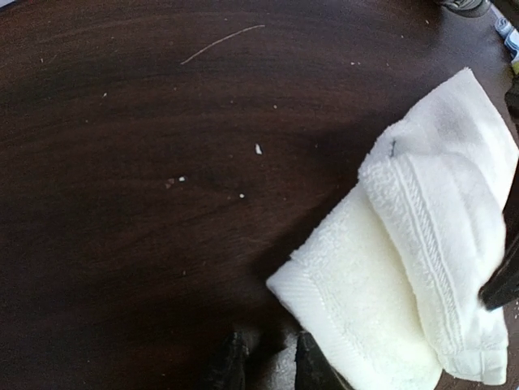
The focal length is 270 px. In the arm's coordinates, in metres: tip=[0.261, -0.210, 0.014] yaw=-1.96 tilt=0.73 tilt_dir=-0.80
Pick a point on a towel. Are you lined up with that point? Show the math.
Towel: at (436, 174)
Going straight down, the gripper lands at: (262, 339)
Gap right in the picture ≈ 0.047 m
Gap up in the picture ≈ 0.059 m
Picture right, in the arm's axes = (cos(yaw), sin(yaw)) = (cos(-1.96), sin(-1.96)) = (-0.379, -0.925)
Picture up, in the arm's axes = (-sin(yaw), cos(yaw)) = (0.925, -0.379)
Move = gap right × picture right + gap up × picture up = 0.047 × (-0.379, -0.925) + 0.059 × (0.925, -0.379) = (0.037, -0.066) m
New position = tip + move = (0.261, -0.210) + (0.037, -0.066) = (0.298, -0.276) m
Length of the move = √(0.037² + (-0.066)²) = 0.076 m
Lined up (within 0.02 m)? 0.076 ≥ 0.02, so no
